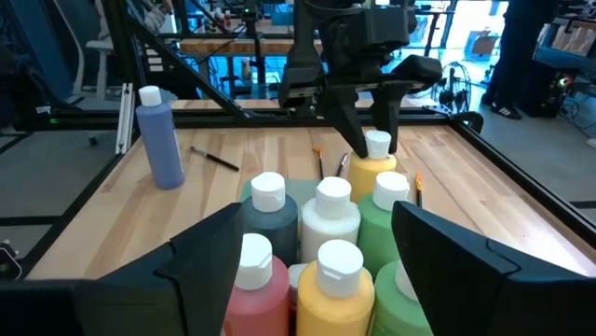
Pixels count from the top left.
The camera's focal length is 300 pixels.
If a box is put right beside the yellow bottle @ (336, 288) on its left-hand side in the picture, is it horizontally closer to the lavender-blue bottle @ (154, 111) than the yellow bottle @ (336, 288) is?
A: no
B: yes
B
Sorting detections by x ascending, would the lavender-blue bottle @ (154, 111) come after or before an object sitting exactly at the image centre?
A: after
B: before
B
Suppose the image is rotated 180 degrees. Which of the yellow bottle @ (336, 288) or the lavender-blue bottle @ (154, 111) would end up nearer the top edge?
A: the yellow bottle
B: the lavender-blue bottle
A
